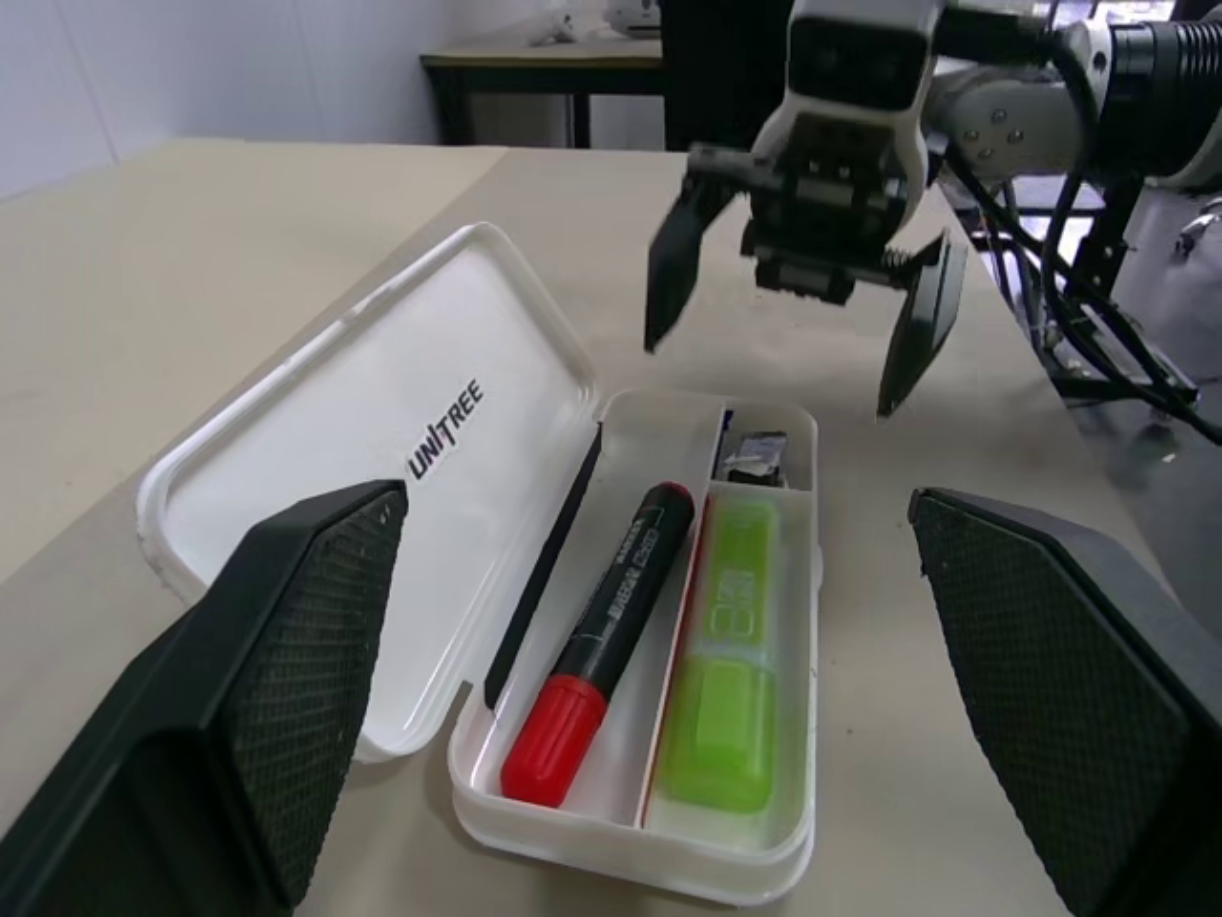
How wide should I open the fingers to get around the green highlighter in millimeters? Format: JSON
Answer:
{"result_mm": 26}
depth of the green highlighter
(Unit: millimeters) Format: JSON
Answer:
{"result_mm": 190}
For my lab report, what is the width of the red marker in millimeters? Format: JSON
Answer:
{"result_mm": 17}
